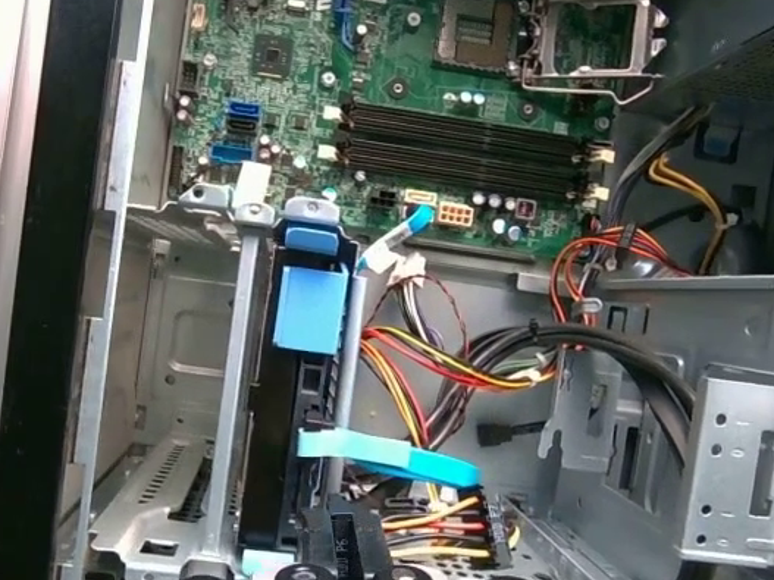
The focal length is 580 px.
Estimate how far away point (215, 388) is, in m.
0.338
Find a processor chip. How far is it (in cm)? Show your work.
Location: (473, 40)
Opposite edges: (441, 27), (509, 38)
Apparent size = √((509 − 441)² + (38 − 27)²) = 69 px
True size ≈ 3.8 cm
Depth = focal length × true size / apparent size = 580 × 3.8 / 69 = 31.9 cm
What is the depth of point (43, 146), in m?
0.162
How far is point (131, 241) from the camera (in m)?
0.276
